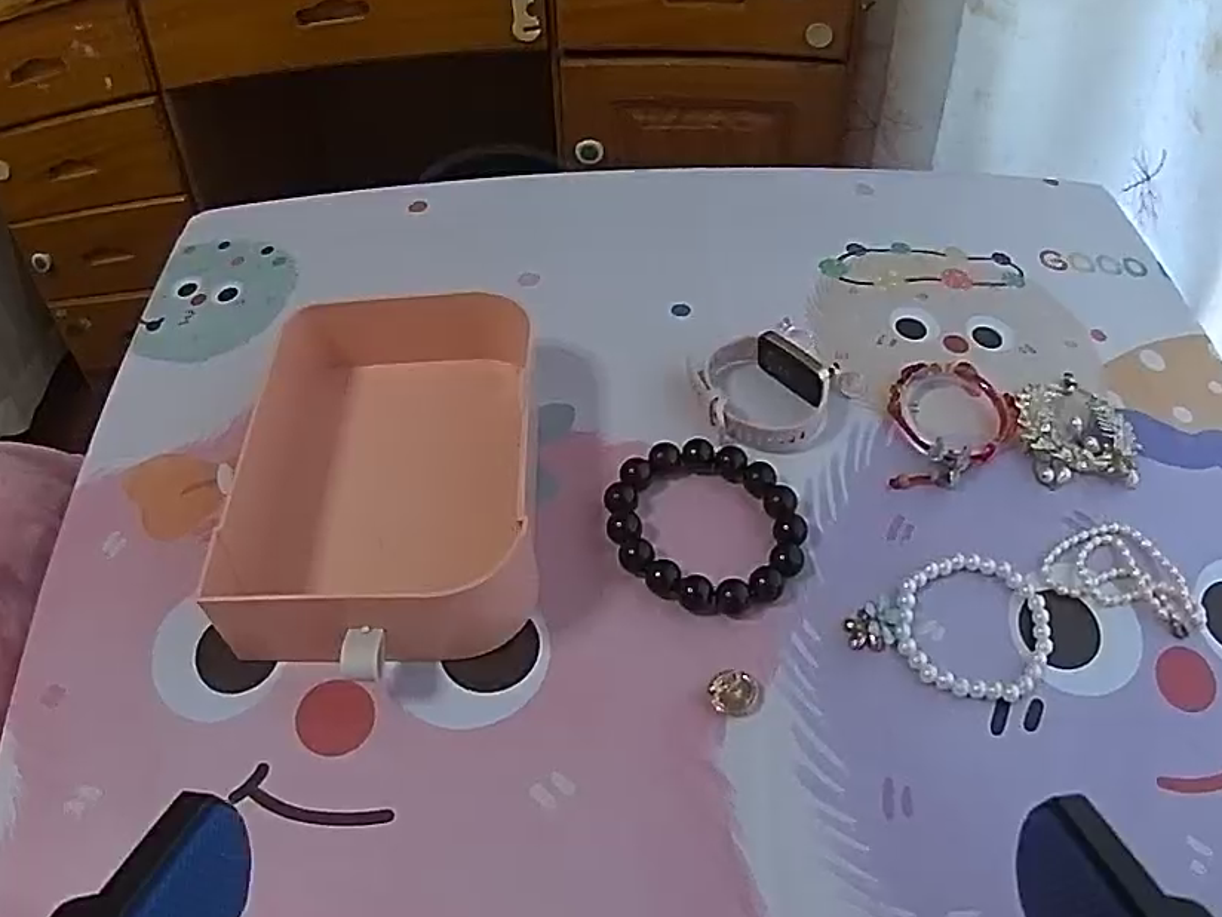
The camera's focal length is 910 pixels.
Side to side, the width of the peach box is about 0.14 m.
